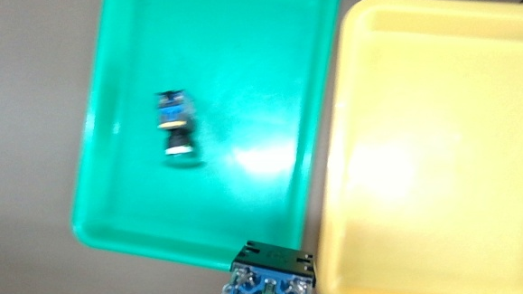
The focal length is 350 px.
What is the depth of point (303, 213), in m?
0.375
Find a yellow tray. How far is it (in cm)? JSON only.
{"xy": [448, 227], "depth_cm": 38.6}
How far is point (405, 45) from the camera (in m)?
0.384
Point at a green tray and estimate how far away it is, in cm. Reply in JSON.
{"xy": [241, 42], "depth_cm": 39.4}
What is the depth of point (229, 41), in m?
0.395
